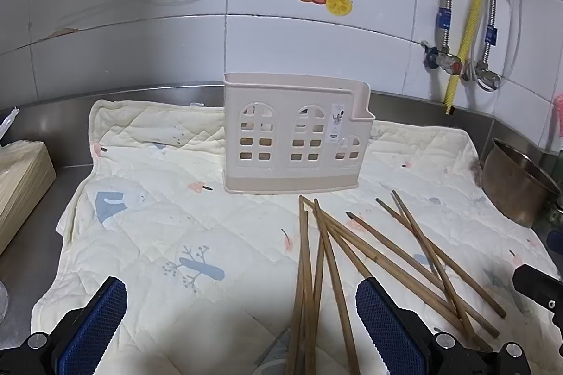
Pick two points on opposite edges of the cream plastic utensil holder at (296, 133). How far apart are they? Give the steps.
Physical size ≈ 15.5 cm
Edge pixels: (299, 75), (299, 193)
Size in pixels = 193 - 75 = 118 px
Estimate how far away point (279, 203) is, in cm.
35.3
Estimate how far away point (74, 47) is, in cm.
34.6
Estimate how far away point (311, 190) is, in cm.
37.2
